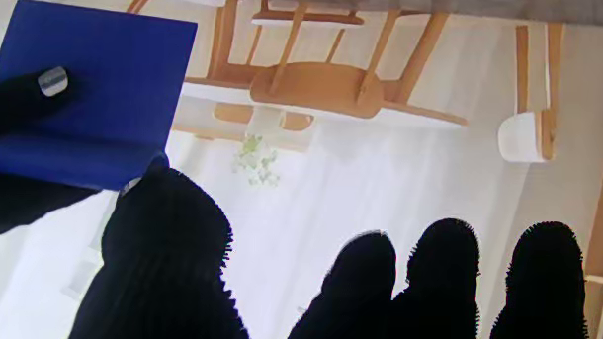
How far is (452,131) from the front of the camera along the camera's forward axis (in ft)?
1.620

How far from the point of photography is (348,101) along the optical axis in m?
0.564

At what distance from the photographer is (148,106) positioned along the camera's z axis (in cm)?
33.0

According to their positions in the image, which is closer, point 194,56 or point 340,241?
point 340,241

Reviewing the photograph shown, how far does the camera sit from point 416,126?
51.3cm

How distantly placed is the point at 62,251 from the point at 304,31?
1.305 ft

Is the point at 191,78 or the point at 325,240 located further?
the point at 191,78

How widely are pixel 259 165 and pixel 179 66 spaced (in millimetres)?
272

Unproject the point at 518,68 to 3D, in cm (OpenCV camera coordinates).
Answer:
(20.4, -9.6, 48.2)

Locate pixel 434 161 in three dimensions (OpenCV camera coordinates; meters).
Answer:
(0.125, -0.008, 0.493)

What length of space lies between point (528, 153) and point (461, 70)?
11.2 cm

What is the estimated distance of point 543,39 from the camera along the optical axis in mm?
479

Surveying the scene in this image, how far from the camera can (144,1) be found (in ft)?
2.477

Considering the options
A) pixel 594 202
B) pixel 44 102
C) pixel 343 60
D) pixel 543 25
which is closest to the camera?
pixel 44 102

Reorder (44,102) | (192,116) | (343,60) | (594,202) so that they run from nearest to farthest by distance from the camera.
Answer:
(44,102) → (594,202) → (343,60) → (192,116)

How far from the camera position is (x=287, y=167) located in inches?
22.67

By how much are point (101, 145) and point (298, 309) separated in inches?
10.13

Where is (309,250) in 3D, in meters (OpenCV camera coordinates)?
(0.011, 0.078, 0.528)

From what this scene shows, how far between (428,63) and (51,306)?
0.520m

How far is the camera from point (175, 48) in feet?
1.095

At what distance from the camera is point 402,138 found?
0.517 meters

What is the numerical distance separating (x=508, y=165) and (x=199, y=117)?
372 millimetres

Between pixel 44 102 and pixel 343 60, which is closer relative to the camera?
pixel 44 102
